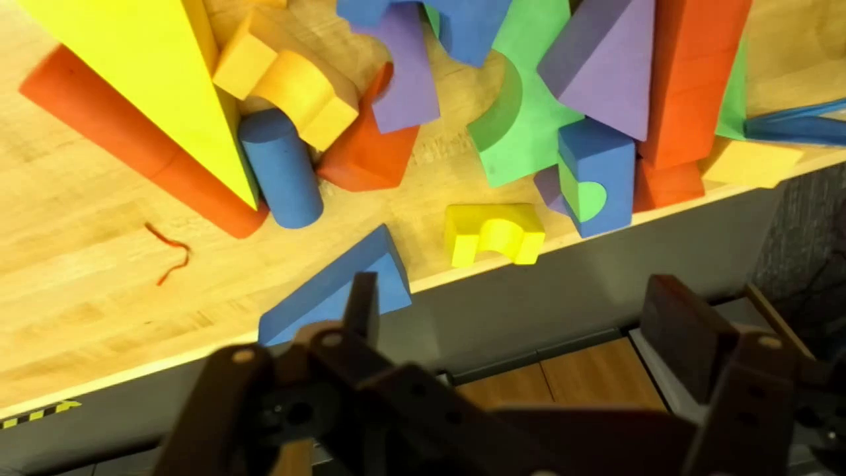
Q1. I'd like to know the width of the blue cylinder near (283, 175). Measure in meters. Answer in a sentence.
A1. A grasp on the blue cylinder near (283, 175) requires a jaw opening of about 0.036 meters.

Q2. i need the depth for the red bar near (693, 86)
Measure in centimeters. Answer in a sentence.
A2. Measured from the camera, the red bar near (693, 86) is 27.3 centimeters away.

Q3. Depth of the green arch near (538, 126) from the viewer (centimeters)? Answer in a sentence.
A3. Measured from the camera, the green arch near (538, 126) is 31.8 centimeters away.

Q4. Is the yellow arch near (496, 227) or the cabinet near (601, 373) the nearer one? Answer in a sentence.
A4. From the camera's viewpoint, the closer of the yellow arch near (496, 227) and the cabinet near (601, 373) is the yellow arch.

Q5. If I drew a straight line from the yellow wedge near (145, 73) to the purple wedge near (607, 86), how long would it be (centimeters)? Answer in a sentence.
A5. The real-world distance between the yellow wedge near (145, 73) and the purple wedge near (607, 86) is approximately 24.5 centimeters.

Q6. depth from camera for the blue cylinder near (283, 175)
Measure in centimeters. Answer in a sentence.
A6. Along the camera's viewing axis, the blue cylinder near (283, 175) is 30.4 centimeters out.

